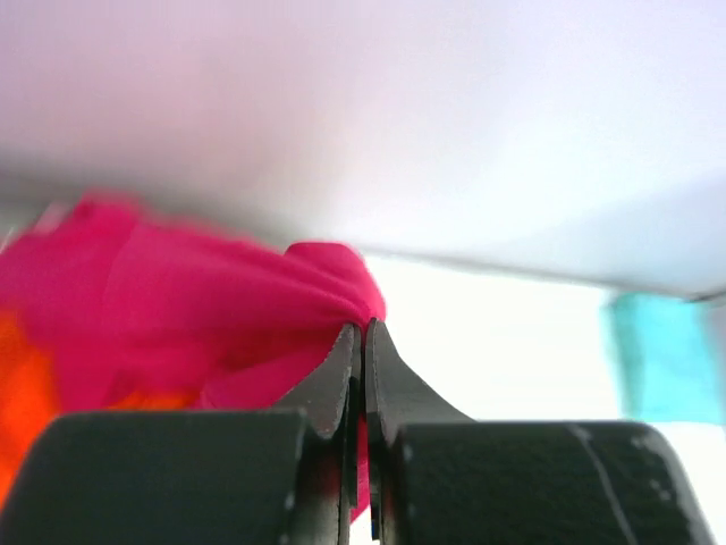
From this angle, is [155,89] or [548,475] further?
[155,89]

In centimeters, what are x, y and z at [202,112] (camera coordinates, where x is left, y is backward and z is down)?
(11.8, -31.3, -11.4)

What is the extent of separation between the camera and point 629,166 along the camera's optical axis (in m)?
0.394

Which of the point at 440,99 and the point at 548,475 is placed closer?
the point at 548,475

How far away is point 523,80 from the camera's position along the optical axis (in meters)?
0.290

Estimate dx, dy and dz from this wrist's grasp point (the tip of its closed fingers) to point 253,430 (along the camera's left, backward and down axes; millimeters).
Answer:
(7, 116, -7)

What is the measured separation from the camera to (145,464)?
3.1 cm

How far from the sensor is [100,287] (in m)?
0.297

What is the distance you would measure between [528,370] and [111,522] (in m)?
0.615

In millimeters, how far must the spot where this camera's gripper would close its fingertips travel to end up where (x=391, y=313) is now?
386

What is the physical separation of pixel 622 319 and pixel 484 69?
0.547 meters

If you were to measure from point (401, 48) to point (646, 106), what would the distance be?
189 millimetres

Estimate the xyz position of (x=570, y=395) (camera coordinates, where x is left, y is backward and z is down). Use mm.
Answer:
(-275, -605, 166)

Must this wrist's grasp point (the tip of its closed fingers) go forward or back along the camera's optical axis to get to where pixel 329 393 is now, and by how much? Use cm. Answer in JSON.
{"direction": "back", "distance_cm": 6.4}

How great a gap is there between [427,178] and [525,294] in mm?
303

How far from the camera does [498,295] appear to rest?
60.9cm

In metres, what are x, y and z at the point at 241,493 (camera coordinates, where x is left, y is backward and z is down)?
(0.009, -0.030, 0.015)

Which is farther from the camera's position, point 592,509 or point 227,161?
point 227,161

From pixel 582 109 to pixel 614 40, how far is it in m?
0.063

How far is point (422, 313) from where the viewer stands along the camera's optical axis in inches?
21.67

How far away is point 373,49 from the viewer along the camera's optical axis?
0.863 feet

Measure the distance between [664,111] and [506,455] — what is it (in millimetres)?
382

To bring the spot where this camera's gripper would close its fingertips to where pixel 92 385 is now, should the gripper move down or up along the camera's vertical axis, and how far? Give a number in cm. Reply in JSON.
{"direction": "down", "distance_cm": 5.4}

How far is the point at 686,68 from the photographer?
28.3 cm

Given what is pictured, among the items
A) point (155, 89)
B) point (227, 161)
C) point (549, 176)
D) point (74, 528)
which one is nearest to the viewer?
point (74, 528)

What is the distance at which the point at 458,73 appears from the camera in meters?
0.283

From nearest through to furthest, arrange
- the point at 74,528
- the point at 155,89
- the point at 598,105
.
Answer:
the point at 74,528 → the point at 155,89 → the point at 598,105
